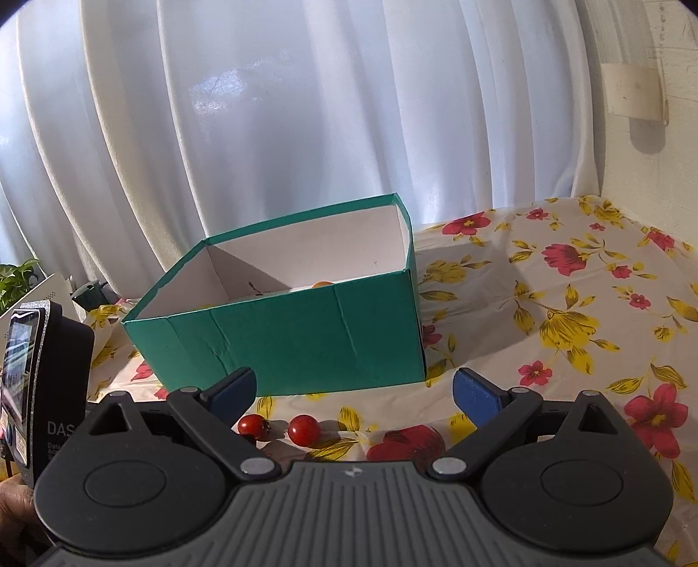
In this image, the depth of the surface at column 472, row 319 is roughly 326 millimeters.
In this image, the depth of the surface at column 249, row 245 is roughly 445 millimeters.
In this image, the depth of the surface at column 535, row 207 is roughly 520 millimeters.
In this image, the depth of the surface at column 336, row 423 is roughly 257 millimeters.
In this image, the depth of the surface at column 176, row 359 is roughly 284 millimeters.
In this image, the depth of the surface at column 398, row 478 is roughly 53 millimeters.
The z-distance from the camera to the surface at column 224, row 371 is 285 millimeters.
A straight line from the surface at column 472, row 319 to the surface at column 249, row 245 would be 313 millimeters long.
